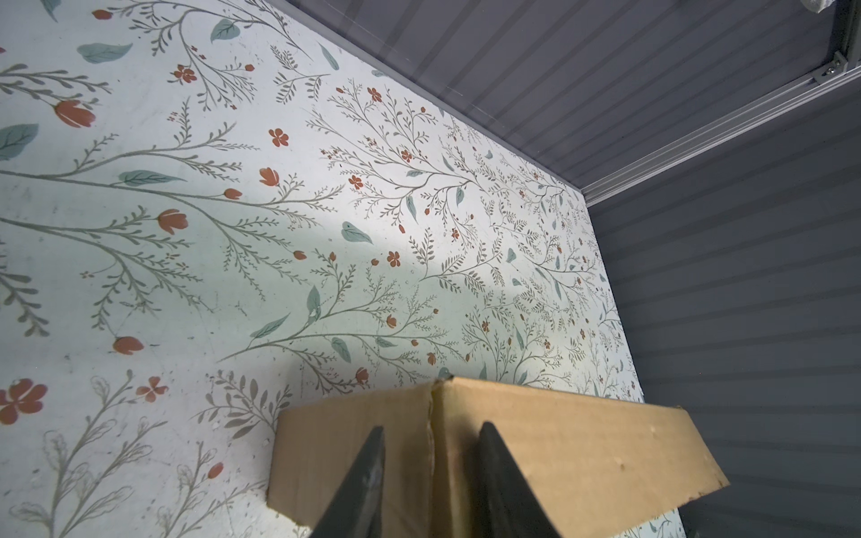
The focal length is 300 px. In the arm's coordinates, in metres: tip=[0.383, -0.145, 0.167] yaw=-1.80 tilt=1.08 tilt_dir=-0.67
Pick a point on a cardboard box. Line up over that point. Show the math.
Cardboard box: at (614, 460)
Where the gripper would land: (428, 444)
Offset right in the image: about 0.102 m
Offset up in the image: about -0.009 m
Image right, in the arm's axes = (cos(yaw), sin(yaw)) = (cos(-1.80), sin(-1.80)) = (-0.227, -0.974)
Image up, in the arm's axes = (-sin(yaw), cos(yaw)) = (0.974, -0.227)
Move = offset right * image right + offset up * image up = 0.102 * (-0.227, -0.974) + (-0.009) * (0.974, -0.227) = (-0.032, -0.097) m
Target = tip + move = (0.383, -0.145) + (-0.032, -0.097) = (0.351, -0.242) m
Length of the move = sqrt((-0.032)^2 + (-0.097)^2) = 0.102 m
Lined up before moving (within 0.02 m)? 0.102 >= 0.02, so no
